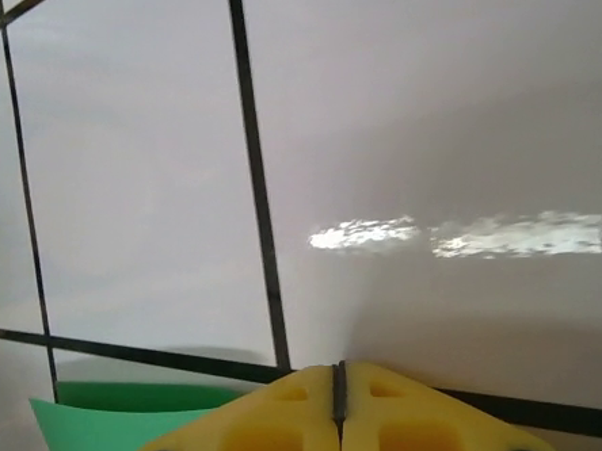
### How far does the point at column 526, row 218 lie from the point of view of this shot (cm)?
7.3 centimeters

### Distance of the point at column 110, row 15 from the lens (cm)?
13.0 centimeters

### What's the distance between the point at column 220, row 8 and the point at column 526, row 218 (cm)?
7.2 centimeters

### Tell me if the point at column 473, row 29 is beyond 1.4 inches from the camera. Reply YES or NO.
YES

